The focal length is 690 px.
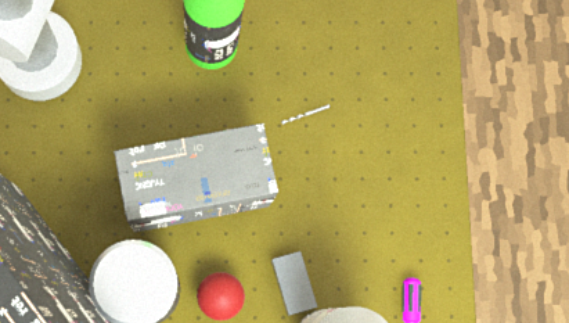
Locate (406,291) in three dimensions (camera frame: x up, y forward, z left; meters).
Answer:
(-0.118, 0.635, -0.109)

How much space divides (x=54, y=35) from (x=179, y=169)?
0.178 m

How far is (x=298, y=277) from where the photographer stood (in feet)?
2.044

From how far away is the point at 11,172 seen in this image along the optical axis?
626mm

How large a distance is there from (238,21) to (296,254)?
210 millimetres

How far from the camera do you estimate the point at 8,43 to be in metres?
0.514

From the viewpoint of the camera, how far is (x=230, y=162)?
57.8 centimetres

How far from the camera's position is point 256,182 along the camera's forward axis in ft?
1.892

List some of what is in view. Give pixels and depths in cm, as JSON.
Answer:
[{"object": "can", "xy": [134, 284], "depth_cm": 50.0}, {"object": "screwdriver", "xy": [411, 319], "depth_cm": 62.7}]

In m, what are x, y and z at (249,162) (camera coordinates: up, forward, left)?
(-0.002, 0.580, 0.029)

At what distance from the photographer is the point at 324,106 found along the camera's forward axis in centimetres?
67.6

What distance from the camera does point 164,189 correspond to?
22.27 inches

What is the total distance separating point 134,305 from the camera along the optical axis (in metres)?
0.497
